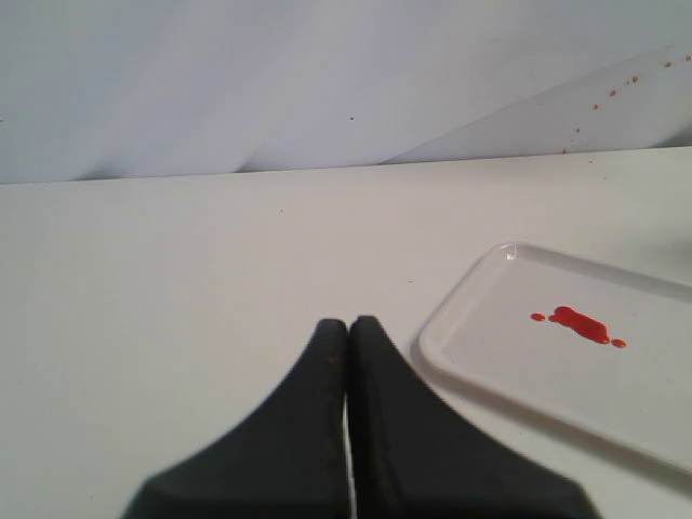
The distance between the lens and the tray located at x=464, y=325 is 42.5 cm.
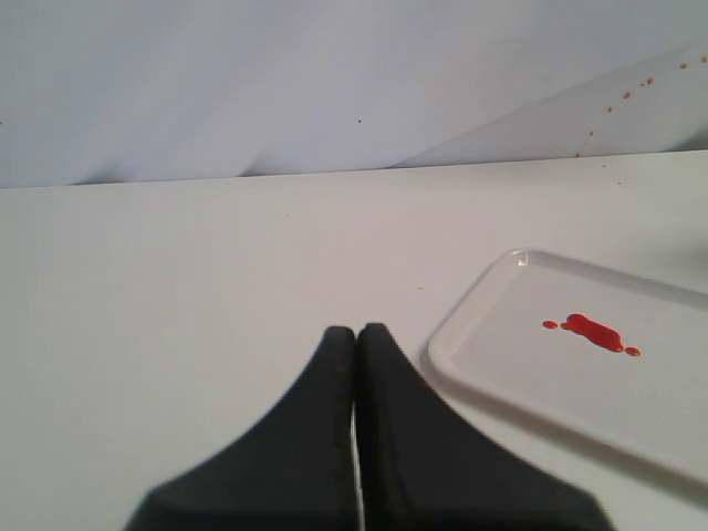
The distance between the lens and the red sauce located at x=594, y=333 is 41.6 cm.
